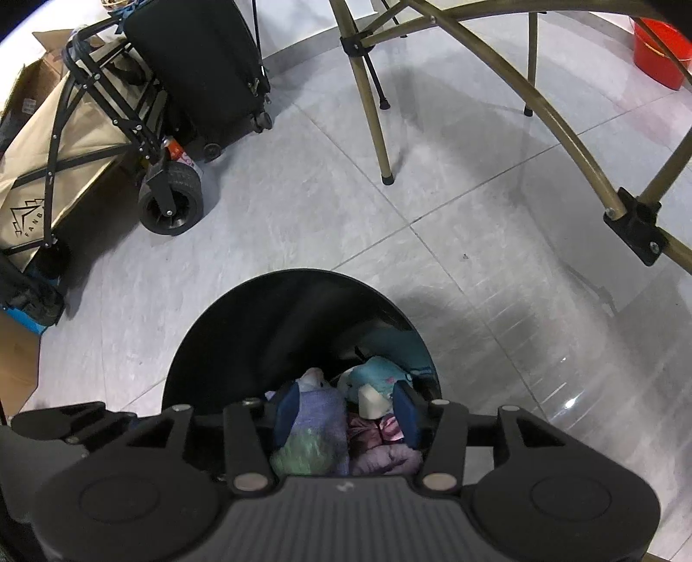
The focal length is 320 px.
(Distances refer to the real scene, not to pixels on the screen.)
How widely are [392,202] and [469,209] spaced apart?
145 millimetres

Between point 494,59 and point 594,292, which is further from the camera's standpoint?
point 594,292

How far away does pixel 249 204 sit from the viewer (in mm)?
695

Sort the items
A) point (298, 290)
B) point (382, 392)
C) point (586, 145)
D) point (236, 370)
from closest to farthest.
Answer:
1. point (298, 290)
2. point (236, 370)
3. point (382, 392)
4. point (586, 145)

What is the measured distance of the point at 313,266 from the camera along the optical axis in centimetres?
57.4

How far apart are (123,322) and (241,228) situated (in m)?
0.412

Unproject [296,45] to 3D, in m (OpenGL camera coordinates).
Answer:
(-0.192, 1.021, -0.912)

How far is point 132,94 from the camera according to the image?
18.95 inches

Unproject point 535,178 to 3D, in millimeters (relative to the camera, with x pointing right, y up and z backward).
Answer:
(366, 258, -508)

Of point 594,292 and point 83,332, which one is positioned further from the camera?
point 83,332

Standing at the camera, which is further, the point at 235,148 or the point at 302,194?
the point at 235,148

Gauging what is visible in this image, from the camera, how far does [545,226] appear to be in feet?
1.543

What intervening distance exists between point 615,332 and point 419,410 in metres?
0.480

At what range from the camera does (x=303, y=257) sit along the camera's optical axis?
58.9 cm

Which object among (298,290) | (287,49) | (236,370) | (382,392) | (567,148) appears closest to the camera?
(567,148)

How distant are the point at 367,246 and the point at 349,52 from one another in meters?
0.327

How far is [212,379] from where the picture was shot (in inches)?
10.34

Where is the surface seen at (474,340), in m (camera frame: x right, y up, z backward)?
(0.188, -0.043, -0.445)

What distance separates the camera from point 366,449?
14.91 inches

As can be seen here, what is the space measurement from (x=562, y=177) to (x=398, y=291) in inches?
16.42

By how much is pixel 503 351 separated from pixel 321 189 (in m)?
0.471

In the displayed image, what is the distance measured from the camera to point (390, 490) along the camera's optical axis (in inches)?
2.13

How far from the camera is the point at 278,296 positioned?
266mm
